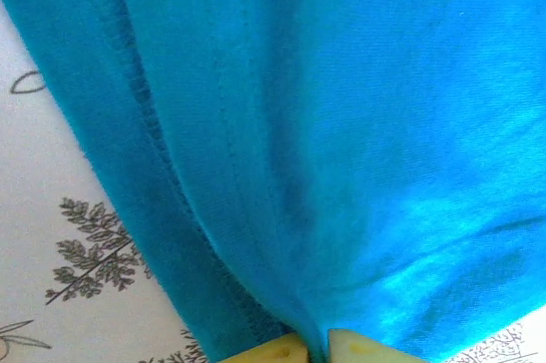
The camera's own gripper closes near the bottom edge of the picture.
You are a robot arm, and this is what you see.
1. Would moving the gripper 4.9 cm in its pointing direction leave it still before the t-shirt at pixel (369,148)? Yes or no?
No
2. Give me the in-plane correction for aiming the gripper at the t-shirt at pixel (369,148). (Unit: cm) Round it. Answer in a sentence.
Getting the TCP in line with the t-shirt at pixel (369,148) takes 1 cm right and 4 cm up.
